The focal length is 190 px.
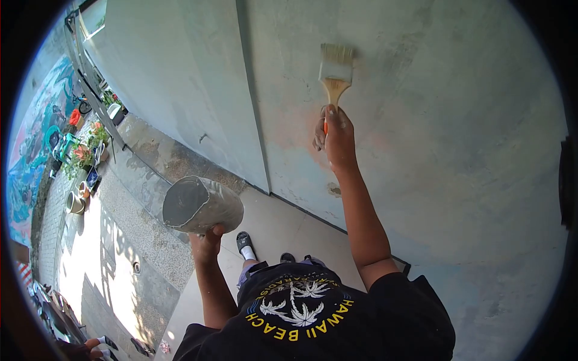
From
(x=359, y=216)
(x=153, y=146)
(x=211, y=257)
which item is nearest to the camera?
(x=211, y=257)

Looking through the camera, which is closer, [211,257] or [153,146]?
[211,257]

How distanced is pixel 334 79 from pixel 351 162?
16.0 cm

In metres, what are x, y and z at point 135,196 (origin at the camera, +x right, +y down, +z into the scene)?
(-1.671, 0.143, 1.469)

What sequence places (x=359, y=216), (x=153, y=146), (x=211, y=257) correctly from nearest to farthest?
1. (x=211, y=257)
2. (x=359, y=216)
3. (x=153, y=146)

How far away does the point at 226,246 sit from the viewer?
1375mm

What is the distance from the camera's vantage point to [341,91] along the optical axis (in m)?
0.308

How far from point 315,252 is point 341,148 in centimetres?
127.2

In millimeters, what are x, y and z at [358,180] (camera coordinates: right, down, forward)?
(128, -4, 336)

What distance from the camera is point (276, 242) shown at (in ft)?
4.589

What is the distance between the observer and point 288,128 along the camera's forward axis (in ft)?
2.145

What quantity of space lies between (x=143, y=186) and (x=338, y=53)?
6.934 feet

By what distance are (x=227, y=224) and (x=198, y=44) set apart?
583mm

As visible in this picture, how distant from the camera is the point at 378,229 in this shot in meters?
0.353

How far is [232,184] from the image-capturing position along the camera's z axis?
5.236ft

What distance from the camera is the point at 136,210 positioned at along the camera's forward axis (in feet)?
4.677

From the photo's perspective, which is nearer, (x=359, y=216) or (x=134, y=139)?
(x=359, y=216)

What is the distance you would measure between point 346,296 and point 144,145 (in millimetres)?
2508

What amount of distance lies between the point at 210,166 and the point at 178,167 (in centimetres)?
38.1

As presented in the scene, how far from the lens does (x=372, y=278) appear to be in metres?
0.305

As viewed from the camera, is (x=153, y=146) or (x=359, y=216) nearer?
(x=359, y=216)

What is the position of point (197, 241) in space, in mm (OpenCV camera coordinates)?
(-161, 102, 278)

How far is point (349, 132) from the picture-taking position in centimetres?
31.7
